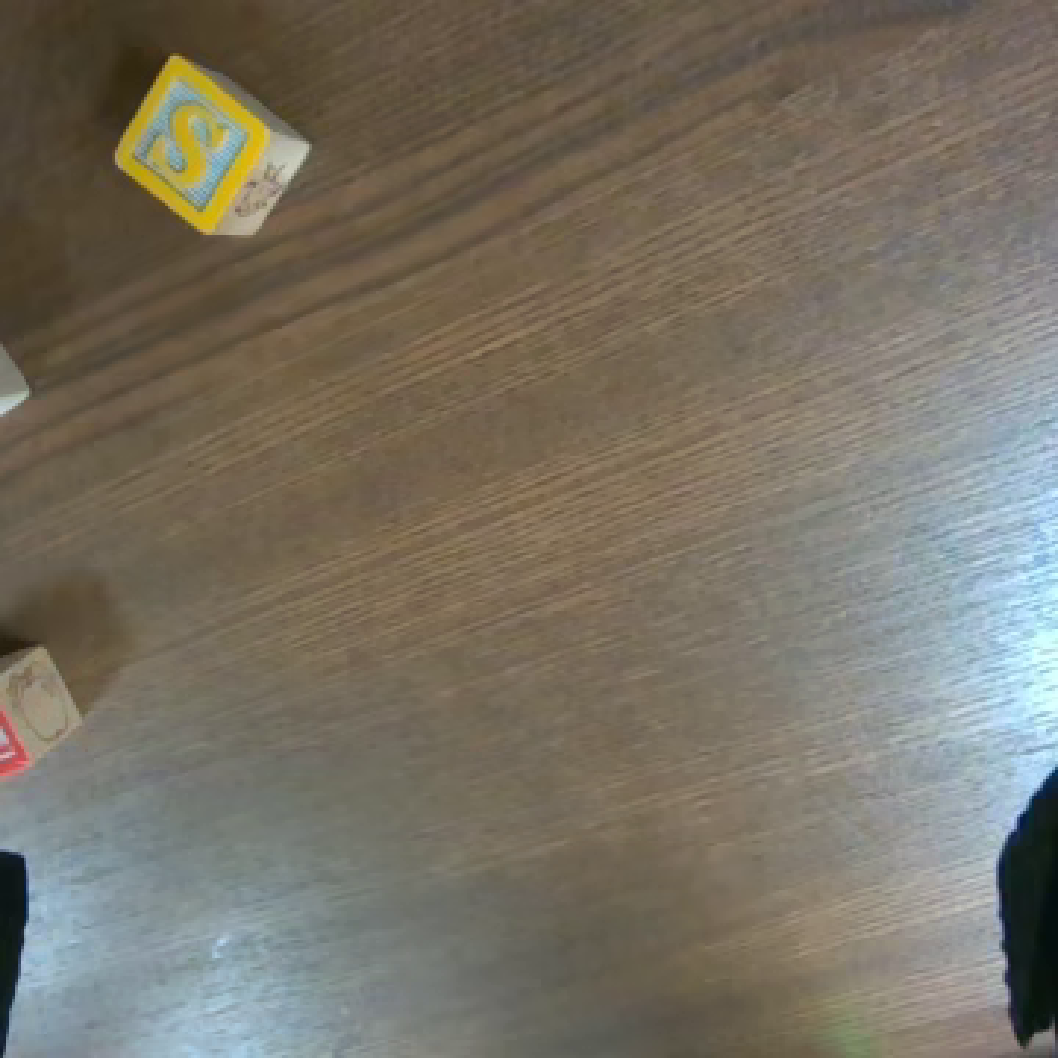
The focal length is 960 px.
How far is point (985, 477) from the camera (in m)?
0.252
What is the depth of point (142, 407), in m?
0.283
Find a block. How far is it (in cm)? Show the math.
Location: (213, 151)
Endpoints: (140, 106), (277, 197)
Apparent size = sqrt((277 - 140)^2 + (197 - 106)^2) = 164 px
True size: about 3.9 cm
Depth = focal length * true size / apparent size = 960 * 3.9 / 164 = 22.8 cm
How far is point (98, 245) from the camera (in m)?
0.271
